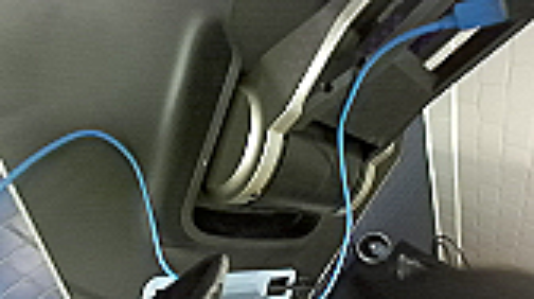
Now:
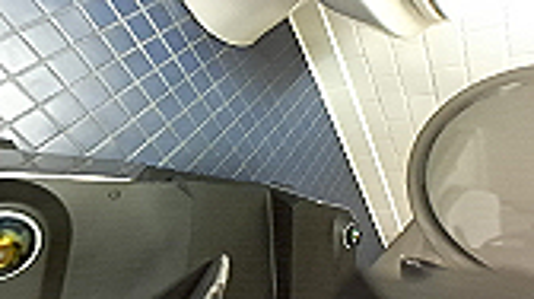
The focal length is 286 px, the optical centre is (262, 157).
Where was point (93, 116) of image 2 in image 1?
out of view
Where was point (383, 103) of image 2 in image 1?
out of view
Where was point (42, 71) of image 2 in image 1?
out of view
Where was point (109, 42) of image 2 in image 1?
out of view
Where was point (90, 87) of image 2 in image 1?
out of view
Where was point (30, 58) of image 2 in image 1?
out of view
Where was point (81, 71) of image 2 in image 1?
out of view
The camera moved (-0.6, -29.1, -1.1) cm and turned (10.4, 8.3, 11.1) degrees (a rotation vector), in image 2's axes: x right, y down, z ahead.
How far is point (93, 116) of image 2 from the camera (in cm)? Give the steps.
Same point in image 1: out of view, so can't triangulate
Depth ≈ 53.0 cm
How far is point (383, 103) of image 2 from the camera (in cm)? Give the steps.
Same point in image 1: out of view, so can't triangulate
Depth ≈ 92.1 cm
